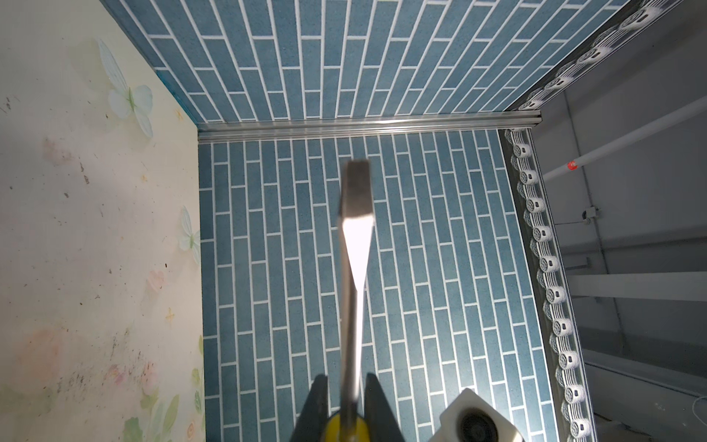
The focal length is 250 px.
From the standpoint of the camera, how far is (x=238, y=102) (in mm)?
567

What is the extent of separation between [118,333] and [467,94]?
2.663 ft

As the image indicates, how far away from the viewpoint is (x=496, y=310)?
0.66m

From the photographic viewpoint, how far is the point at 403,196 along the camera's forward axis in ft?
2.22

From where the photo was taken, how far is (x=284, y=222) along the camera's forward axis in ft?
2.10

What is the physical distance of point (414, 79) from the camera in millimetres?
557

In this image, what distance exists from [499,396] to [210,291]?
760mm

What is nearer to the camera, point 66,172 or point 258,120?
point 66,172

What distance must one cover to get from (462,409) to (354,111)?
25.39 inches

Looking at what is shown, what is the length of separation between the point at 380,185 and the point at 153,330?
55.8cm

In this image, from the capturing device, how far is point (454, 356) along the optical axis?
2.063 feet

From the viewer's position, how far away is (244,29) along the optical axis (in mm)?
411

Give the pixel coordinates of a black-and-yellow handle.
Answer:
(346,429)

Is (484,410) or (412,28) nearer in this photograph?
(484,410)

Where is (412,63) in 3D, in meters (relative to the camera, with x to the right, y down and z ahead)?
(0.143, -0.344, 0.514)

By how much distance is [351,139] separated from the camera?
688mm

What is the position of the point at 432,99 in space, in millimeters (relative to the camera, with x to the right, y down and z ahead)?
(225, -336, 627)

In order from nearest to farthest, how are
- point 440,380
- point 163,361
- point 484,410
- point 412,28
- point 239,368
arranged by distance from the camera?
1. point 484,410
2. point 163,361
3. point 412,28
4. point 239,368
5. point 440,380
